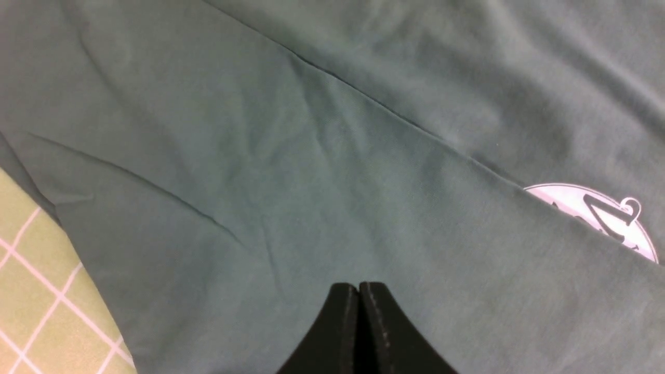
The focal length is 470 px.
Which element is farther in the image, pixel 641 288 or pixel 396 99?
pixel 396 99

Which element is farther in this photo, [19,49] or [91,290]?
[19,49]

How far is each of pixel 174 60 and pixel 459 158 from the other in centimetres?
18.7

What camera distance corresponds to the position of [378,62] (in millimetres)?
257

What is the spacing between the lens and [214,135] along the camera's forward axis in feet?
0.905

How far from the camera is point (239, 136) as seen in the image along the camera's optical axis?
0.271 meters

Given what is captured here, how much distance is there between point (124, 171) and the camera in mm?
289

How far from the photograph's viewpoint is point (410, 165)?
9.46 inches

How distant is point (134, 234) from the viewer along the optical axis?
27.7 cm

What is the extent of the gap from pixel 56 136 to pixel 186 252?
131 mm

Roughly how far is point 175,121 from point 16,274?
139 millimetres

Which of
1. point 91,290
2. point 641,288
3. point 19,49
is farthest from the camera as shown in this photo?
point 19,49

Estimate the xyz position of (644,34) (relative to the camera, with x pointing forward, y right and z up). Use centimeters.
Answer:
(22.7, 14.5, 7.8)

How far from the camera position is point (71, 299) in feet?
0.919

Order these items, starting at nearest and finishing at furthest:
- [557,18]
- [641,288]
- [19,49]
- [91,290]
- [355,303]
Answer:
[355,303]
[641,288]
[557,18]
[91,290]
[19,49]

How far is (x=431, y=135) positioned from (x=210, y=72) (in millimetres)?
141

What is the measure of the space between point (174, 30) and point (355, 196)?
0.543ft

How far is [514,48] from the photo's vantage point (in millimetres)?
239

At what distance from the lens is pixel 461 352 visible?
8.50 inches

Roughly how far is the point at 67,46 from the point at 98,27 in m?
0.027

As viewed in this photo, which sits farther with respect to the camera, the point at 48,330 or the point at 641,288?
the point at 48,330

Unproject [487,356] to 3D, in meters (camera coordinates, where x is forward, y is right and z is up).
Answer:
(0.213, 0.065, -0.073)

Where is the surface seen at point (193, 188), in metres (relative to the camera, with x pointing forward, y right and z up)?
(0.272, -0.086, 0.004)
